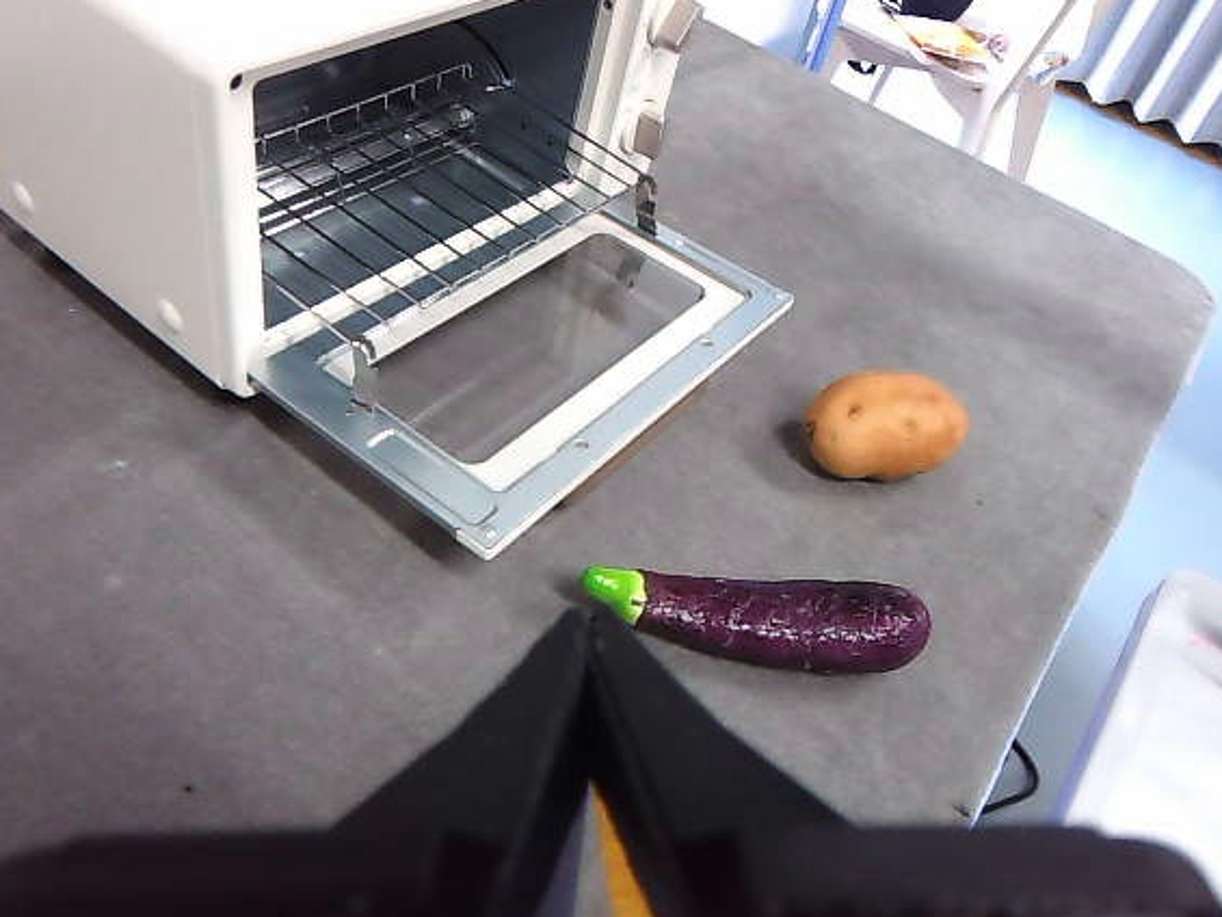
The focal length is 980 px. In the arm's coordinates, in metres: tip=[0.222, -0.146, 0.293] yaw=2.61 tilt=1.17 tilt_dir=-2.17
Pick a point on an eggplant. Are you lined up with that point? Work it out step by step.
Eggplant: pixel (809, 626)
Where the gripper would land if lowered vertically: below the image
Gap right in the image ~ 0.145 m
Gap up in the image ~ 0.205 m
Image right, in the arm's axes = (cos(yaw), sin(yaw)) = (cos(2.61), sin(2.61)) = (-0.862, 0.507)
Image up, in the arm's axes = (-sin(yaw), cos(yaw)) = (-0.507, -0.862)
Move = gap right * image right + gap up * image up = 0.145 * (-0.862, 0.507) + 0.205 * (-0.507, -0.862) = (-0.229, -0.103) m
New position = tip + move = (0.222, -0.146) + (-0.229, -0.103) = (-0.007, -0.249) m
Length of the move = sqrt((-0.229)**2 + (-0.103)**2) = 0.251 m
Lined up (within 0.02 m)? 0.251 >= 0.02, so no
